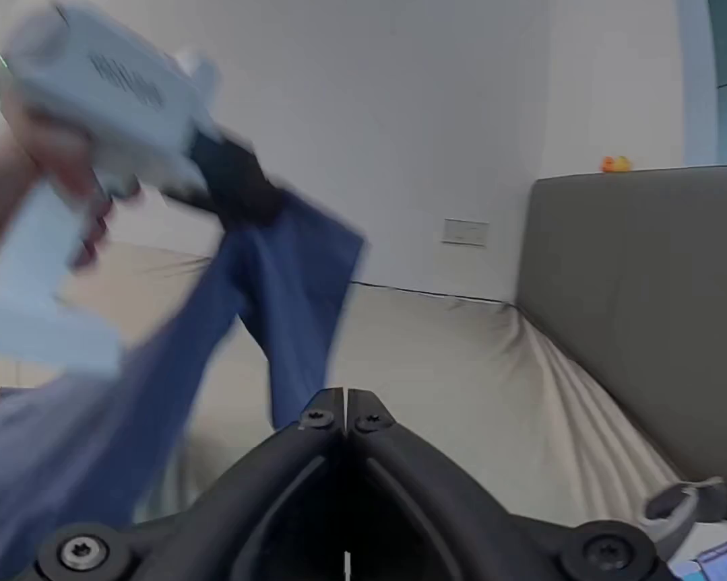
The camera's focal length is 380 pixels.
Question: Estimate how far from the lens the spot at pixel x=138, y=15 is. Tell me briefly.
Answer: Approximately 4.2 feet.

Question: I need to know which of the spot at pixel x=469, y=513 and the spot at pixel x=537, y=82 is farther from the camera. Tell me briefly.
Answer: Looks like the spot at pixel x=537, y=82.

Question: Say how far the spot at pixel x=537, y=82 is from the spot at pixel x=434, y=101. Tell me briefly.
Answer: Approximately 1.5 feet.

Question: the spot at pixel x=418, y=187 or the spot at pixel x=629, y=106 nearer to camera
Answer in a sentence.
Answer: That's the spot at pixel x=629, y=106.

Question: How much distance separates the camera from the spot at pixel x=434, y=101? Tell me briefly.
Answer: 4.4 feet from the camera.

